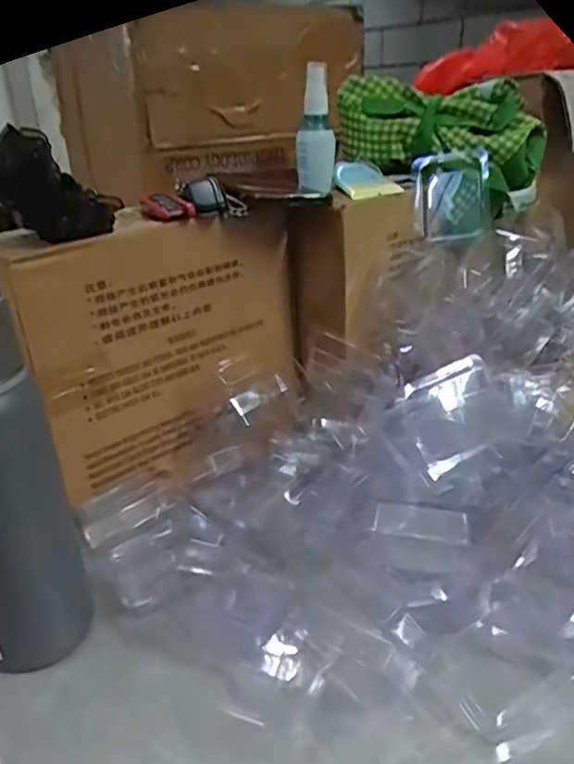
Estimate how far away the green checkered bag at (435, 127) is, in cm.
65.0
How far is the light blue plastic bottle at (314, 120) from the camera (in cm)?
60.2
